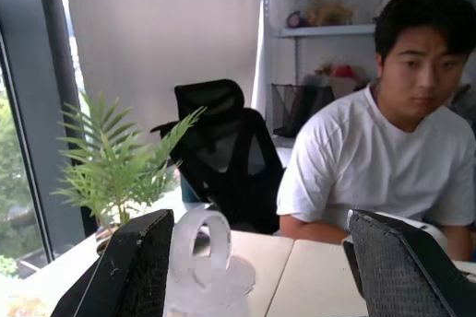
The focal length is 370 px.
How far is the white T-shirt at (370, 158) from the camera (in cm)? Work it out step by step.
Real span ≈ 46.5 cm
Edges: (292, 156), (472, 161)
Apparent span = √((472 - 292)² + (161 - 156)²) = 180 px
Distance from the camera = focal length · real span / apparent span = 370 · 46.5 / 180 = 95.6 cm
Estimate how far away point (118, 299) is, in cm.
6.4
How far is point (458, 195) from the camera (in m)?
0.944
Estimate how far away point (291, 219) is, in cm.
94.6
